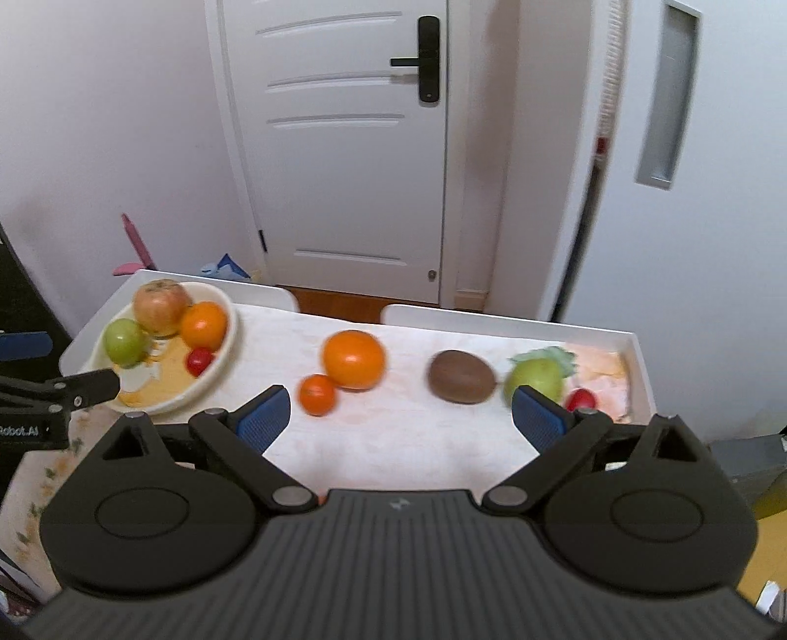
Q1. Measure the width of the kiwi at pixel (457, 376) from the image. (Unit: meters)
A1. 0.062 m.

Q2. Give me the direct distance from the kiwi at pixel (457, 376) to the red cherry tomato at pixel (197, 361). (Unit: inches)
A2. 10.1 in.

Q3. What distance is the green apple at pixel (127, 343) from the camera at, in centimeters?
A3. 32.7 cm.

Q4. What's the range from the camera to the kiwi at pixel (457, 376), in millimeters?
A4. 315 mm.

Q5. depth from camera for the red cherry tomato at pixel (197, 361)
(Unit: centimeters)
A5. 33.0 cm.

